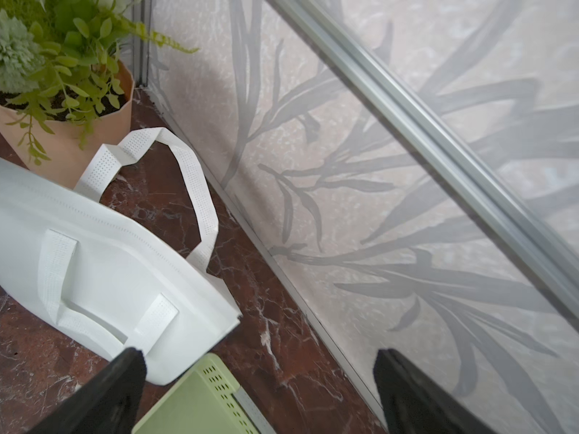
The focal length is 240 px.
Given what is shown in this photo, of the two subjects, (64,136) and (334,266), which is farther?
(334,266)

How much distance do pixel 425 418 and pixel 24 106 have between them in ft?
1.522

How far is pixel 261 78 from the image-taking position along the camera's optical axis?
0.440m

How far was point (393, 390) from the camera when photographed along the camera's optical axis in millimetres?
88

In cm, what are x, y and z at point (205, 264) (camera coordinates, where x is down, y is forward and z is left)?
(4.5, 23.8, 8.7)

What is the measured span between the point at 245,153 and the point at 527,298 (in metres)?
0.486

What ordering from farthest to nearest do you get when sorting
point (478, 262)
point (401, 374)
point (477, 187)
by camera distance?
point (478, 262) → point (477, 187) → point (401, 374)

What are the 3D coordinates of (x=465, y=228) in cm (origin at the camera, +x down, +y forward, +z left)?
(1.4, 34.2, -22.0)

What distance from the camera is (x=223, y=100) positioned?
1.687ft

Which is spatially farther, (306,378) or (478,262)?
(306,378)

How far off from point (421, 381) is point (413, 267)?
357 millimetres

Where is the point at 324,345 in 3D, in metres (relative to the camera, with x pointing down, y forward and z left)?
(0.255, 0.530, -0.070)

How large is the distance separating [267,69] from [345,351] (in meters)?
0.560

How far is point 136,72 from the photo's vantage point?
2.074ft

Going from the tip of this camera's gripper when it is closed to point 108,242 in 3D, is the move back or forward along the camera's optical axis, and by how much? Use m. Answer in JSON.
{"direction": "forward", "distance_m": 0.109}

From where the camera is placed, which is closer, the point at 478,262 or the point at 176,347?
the point at 176,347

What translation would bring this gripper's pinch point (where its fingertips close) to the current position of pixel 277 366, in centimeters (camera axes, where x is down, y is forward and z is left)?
(21.2, 36.3, 1.4)

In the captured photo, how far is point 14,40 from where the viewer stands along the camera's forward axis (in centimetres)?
19.1

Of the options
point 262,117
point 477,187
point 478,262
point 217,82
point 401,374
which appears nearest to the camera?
point 401,374

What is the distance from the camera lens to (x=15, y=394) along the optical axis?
0.270 m

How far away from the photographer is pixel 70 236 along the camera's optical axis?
197 millimetres

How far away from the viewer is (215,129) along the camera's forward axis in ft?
1.849

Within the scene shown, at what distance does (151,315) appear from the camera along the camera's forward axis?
22.8 centimetres

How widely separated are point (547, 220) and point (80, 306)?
1.691 ft

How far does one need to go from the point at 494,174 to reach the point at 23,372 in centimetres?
62.1

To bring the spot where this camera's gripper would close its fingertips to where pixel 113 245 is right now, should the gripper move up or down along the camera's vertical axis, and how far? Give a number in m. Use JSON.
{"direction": "up", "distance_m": 0.027}

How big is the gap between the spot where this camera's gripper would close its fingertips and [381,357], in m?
0.045
